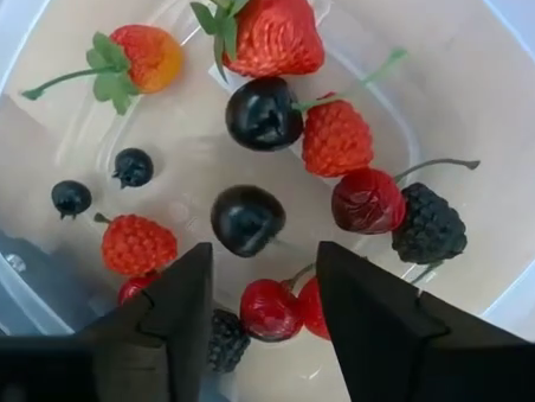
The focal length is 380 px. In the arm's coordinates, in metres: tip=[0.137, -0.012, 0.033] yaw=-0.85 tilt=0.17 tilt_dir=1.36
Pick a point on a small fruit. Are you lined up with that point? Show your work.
Small fruit: at (246, 217)
Where the gripper would land: (258, 230)
Offset right in the picture ≈ -0.005 m
Offset up in the picture ≈ 0.005 m
Picture right, in the arm's axes = (cos(yaw), sin(yaw)) = (cos(-0.85), sin(-0.85)) = (0.660, -0.751)
Picture up, in the arm's axes = (-sin(yaw), cos(yaw)) = (0.751, 0.660)
Move = offset right * picture right + offset up * picture up = -0.005 * (0.660, -0.751) + 0.005 * (0.751, 0.660) = (0.000, 0.007) m
Goal = tip + move = (0.137, -0.012) + (0.000, 0.007) = (0.137, -0.005) m
Length of the move = sqrt(0.000^2 + 0.007^2) = 0.007 m
Lined up (within 0.02 m)? 0.007 < 0.02, so yes
